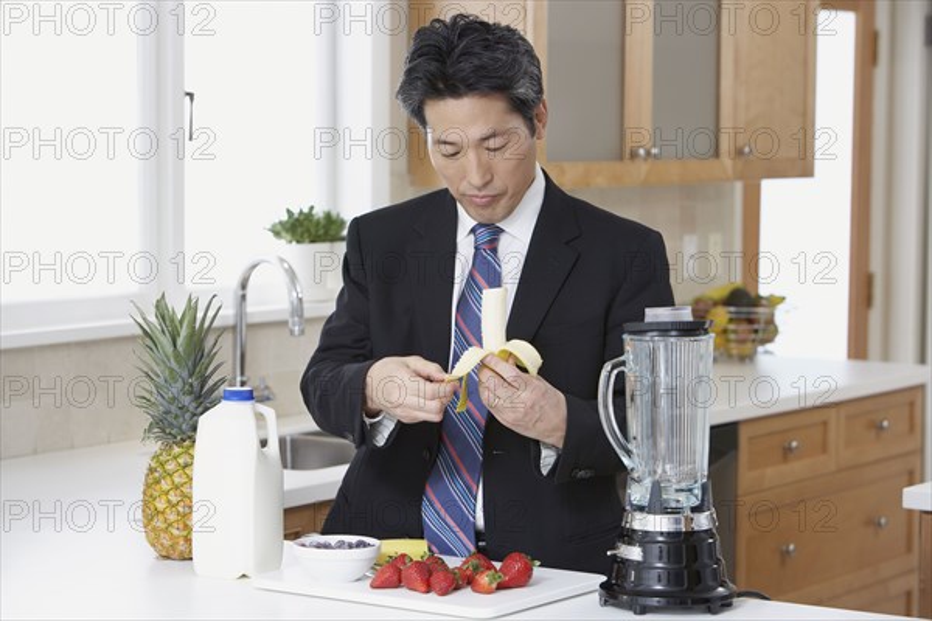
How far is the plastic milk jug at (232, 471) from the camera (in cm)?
214.5
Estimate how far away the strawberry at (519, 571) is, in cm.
205.3
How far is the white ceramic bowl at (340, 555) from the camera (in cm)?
208.2
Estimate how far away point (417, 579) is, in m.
2.037
